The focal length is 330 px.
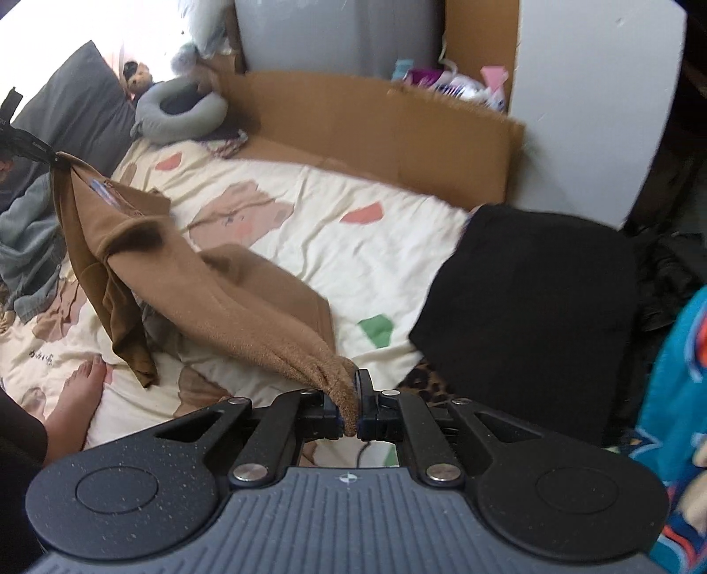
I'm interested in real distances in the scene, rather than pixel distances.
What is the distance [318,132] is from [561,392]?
714 millimetres

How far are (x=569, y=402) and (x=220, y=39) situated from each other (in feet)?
3.60

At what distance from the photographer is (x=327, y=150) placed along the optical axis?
0.73 m

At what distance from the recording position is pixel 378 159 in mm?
638

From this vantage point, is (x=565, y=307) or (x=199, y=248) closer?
(x=565, y=307)

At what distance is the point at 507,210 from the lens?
15.63 inches

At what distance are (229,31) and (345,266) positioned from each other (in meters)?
0.79

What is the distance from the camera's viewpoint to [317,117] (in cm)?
67.9

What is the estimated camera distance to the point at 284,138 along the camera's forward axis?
0.82m

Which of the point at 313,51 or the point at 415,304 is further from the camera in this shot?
the point at 313,51

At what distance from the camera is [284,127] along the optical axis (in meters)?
0.79

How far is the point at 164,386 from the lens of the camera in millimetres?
385

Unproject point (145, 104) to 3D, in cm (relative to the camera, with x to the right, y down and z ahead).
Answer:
(-59.7, -56.4, 68.8)

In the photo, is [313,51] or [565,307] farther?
[313,51]

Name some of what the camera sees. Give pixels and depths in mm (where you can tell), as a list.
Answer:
- cream bear-print bedspread (354, 247): 520 mm
- brown garment (212, 287)
- black folded garment (530, 300): 331 mm

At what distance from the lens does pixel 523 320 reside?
0.33 meters

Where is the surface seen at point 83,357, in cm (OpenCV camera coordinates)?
(-45.9, 9.5, 42.3)

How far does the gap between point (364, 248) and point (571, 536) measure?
498 millimetres
